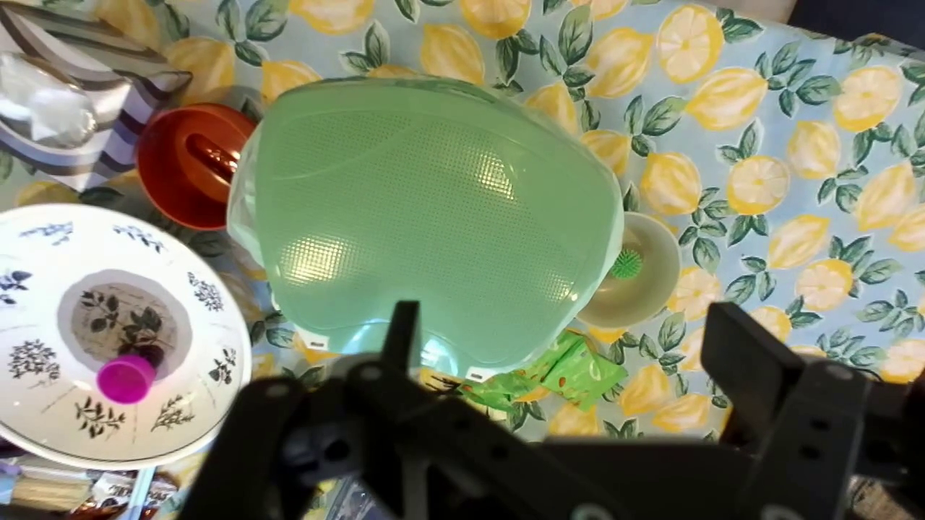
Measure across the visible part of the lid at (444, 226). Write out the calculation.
Physical span ≈ 28.1 cm
Endpoints: (256, 189), (613, 259)
Span in the image = √((613 − 256)² + (259 − 189)²) = 364 px
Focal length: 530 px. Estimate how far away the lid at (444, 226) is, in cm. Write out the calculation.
Distance from the camera = focal length × physical span ÷ span in the image = 530 × 28.1 ÷ 364 = 40.9 cm
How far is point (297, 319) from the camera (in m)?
0.412
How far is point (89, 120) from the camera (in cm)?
45.3
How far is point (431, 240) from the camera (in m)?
0.397
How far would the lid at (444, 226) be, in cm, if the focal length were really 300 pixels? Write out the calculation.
Distance from the camera = focal length × physical span ÷ span in the image = 300 × 28.1 ÷ 364 = 23.2 cm
